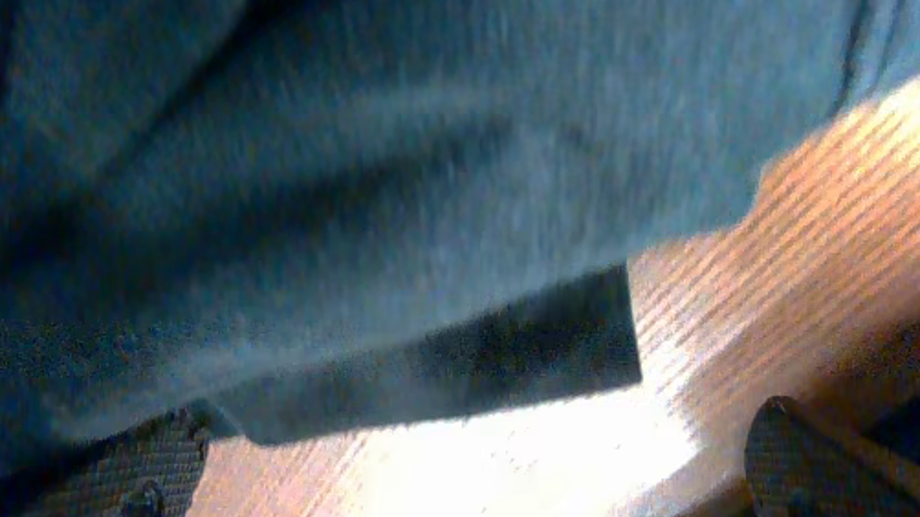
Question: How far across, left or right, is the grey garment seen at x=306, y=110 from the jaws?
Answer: Approximately 2.3 cm left.

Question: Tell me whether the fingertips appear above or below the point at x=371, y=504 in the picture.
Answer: The fingertips appear above the point at x=371, y=504 in the picture.

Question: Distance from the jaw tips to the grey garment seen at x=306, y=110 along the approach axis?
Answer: The grey garment seen at x=306, y=110 is 0.8 cm ahead.

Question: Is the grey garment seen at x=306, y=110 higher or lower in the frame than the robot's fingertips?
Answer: In the frame, the grey garment seen at x=306, y=110 appears higher than the robot's fingertips.

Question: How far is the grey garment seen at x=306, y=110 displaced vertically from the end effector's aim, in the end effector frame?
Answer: Estimate: 4.9 cm up.

